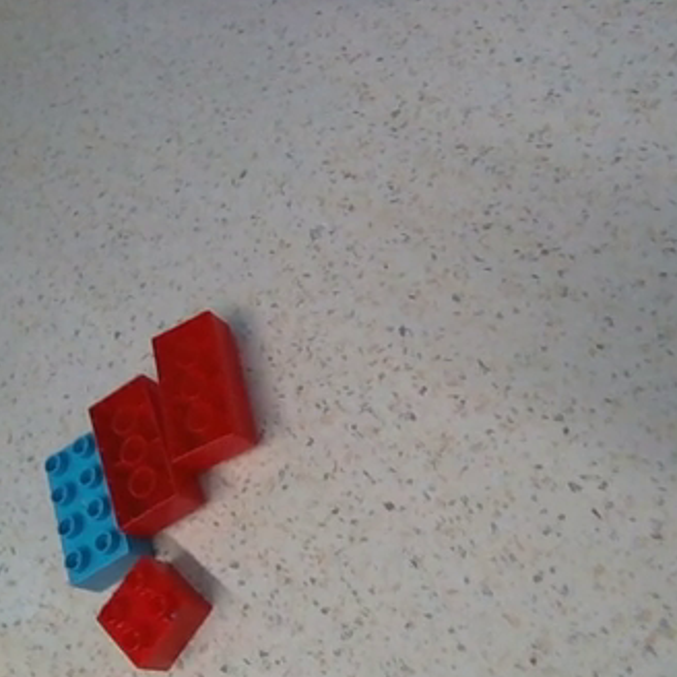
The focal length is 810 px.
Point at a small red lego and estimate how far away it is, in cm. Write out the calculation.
Location: (153, 614)
Endpoints: (118, 588), (189, 642)
Apparent size = √((189 - 118)² + (642 - 588)²) = 89 px
Actual size ≈ 3.6 cm
Distance = focal length · actual size / apparent size = 810 · 3.6 / 89 = 32.8 cm
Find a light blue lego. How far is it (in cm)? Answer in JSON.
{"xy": [85, 512], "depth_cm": 34.6}
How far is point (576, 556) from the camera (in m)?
0.280
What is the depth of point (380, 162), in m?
0.388
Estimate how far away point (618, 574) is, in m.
0.272
